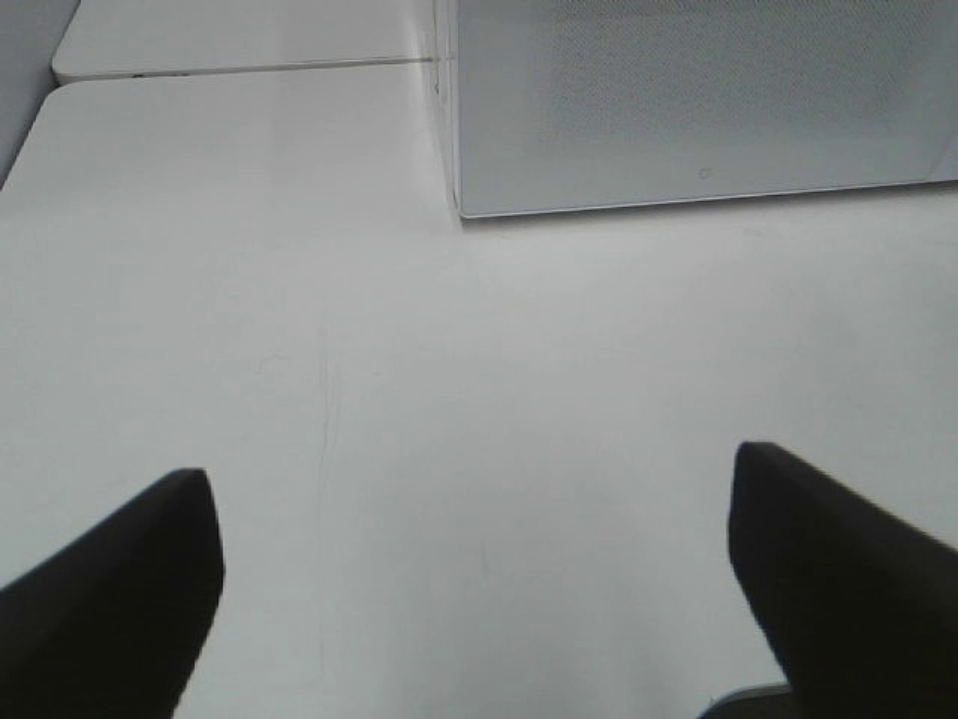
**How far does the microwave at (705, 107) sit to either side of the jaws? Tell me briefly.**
Something like 15.5cm right.

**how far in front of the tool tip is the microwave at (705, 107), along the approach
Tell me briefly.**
Something like 40.0cm.

